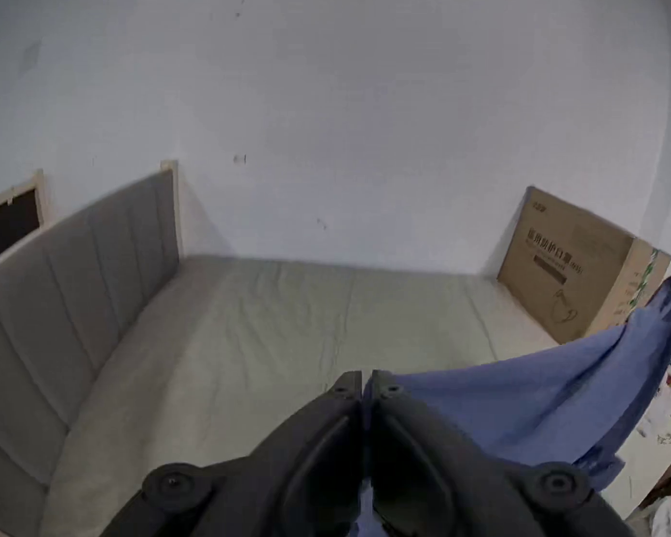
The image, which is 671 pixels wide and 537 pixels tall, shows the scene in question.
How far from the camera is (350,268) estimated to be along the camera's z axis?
115.6 centimetres

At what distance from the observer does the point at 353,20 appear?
2.324ft

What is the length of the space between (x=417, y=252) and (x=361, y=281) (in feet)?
1.021

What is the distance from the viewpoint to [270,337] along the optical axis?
73.3cm

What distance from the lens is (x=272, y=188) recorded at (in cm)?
100.9

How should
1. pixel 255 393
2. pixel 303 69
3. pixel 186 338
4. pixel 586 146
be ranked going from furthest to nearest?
1. pixel 586 146
2. pixel 303 69
3. pixel 186 338
4. pixel 255 393

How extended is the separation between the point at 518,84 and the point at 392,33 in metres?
0.582

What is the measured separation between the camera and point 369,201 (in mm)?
1054

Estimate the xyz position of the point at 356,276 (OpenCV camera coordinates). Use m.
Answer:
(0.083, 0.031, 1.099)

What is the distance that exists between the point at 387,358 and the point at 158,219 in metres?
0.868

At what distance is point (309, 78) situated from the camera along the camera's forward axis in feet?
2.678

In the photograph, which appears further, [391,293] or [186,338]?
[391,293]

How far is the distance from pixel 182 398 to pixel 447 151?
117.8 cm

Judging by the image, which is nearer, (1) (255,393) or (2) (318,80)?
(1) (255,393)

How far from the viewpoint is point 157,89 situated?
77.1 centimetres

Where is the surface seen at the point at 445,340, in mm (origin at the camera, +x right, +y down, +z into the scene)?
(344, 231, 798)

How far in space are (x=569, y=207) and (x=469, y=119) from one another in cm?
55.3

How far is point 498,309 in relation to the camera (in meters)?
0.985

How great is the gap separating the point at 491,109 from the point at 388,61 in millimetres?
469

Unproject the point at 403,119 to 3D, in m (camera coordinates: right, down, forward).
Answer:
(0.241, -0.555, 0.903)

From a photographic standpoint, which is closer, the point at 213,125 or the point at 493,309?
the point at 213,125

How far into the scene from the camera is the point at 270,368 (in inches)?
25.11

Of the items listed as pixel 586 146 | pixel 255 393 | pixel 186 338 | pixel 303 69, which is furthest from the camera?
pixel 586 146
